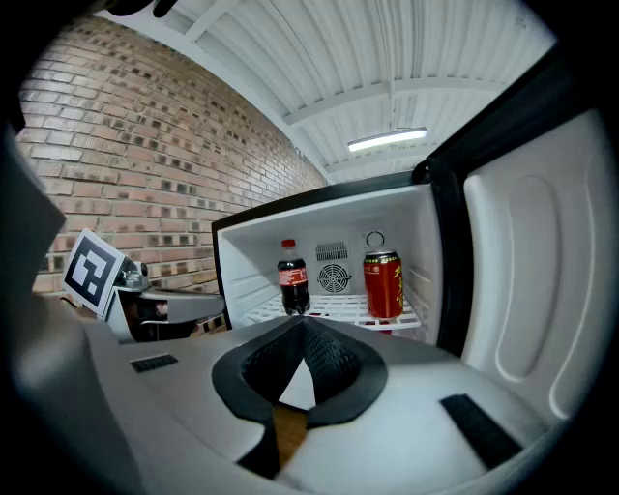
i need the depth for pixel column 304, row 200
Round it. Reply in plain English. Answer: Pixel column 304, row 200 has a depth from the camera of 0.20 meters.
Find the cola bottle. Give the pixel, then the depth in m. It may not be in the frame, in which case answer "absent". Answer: column 293, row 278, 0.28 meters
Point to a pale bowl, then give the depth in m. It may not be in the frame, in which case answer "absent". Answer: absent
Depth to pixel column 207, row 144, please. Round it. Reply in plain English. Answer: The camera is separated from pixel column 207, row 144 by 0.60 meters.
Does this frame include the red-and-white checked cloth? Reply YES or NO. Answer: NO
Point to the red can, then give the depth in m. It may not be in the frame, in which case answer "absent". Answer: column 383, row 284, 0.21 meters
